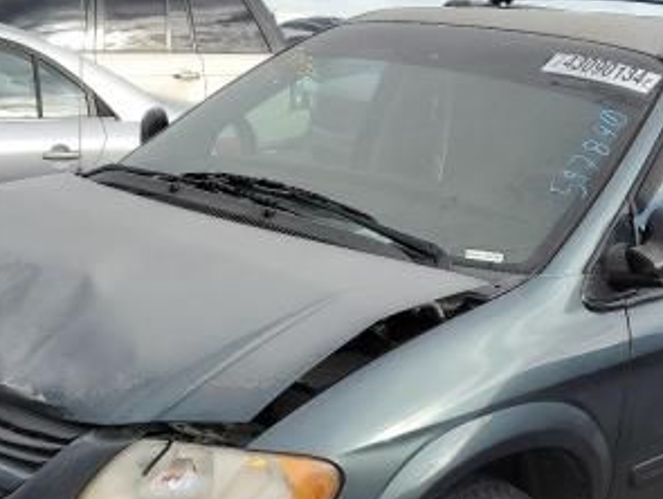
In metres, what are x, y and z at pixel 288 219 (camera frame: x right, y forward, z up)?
(-0.11, 3.18, 0.08)

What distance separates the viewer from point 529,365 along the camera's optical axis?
2708mm

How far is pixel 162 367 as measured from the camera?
2445 millimetres

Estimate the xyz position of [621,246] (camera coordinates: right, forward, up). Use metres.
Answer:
(0.73, 2.98, 0.01)

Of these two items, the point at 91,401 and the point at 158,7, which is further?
the point at 158,7

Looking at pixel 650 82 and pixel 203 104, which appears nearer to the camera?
pixel 650 82

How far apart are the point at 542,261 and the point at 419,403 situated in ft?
1.99

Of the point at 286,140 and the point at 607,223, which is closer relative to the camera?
the point at 607,223

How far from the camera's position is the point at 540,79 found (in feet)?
11.2

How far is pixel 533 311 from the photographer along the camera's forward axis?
2778mm

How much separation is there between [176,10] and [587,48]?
244 inches

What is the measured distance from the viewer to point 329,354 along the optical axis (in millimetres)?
2450

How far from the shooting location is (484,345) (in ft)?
8.72

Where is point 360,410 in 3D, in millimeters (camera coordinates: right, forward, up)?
(60, 2422, -328)

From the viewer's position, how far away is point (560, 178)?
3114mm

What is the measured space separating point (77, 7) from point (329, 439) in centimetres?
706

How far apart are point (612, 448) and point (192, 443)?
1157 mm

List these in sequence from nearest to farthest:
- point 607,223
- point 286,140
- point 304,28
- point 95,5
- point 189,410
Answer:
point 189,410, point 607,223, point 286,140, point 95,5, point 304,28

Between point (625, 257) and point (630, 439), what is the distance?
480mm

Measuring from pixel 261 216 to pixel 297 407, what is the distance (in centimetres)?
88

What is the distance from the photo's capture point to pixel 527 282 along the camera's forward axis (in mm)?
2845

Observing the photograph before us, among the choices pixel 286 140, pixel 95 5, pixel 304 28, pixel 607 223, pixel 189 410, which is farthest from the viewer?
pixel 304 28

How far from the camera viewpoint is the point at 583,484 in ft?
9.59
